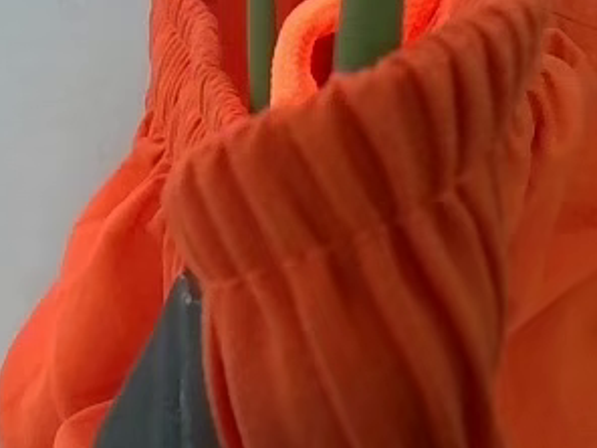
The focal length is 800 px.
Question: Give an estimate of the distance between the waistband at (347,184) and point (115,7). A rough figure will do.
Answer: around 22 cm

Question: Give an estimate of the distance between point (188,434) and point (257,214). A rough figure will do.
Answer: around 2 cm

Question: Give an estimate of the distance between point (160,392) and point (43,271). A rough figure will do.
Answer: around 19 cm

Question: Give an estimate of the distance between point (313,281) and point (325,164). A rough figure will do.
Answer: around 1 cm

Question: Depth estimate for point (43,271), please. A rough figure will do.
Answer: around 25 cm

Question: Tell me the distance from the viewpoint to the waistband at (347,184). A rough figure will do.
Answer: around 7 cm

